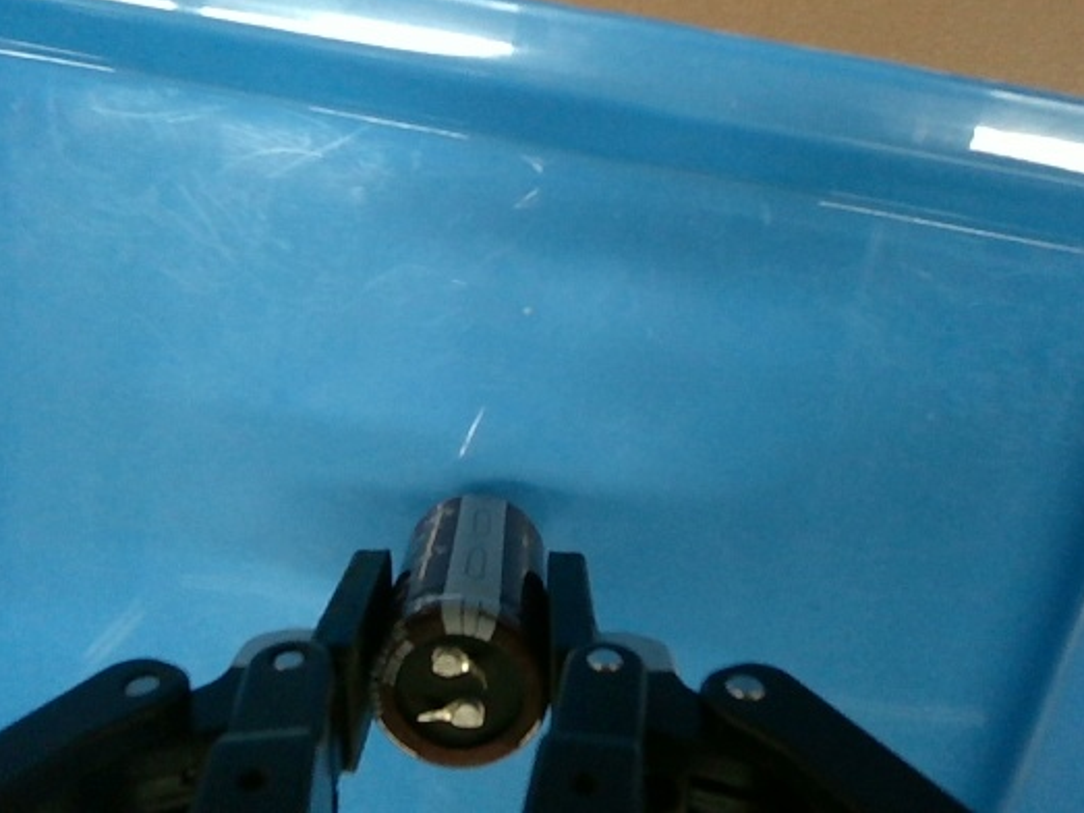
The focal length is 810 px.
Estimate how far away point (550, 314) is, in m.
0.172
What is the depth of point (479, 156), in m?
0.165
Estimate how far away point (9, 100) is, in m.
0.169
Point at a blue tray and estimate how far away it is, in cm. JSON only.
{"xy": [249, 254], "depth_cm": 17.3}
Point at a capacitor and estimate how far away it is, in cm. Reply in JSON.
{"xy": [461, 666], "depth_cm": 12.8}
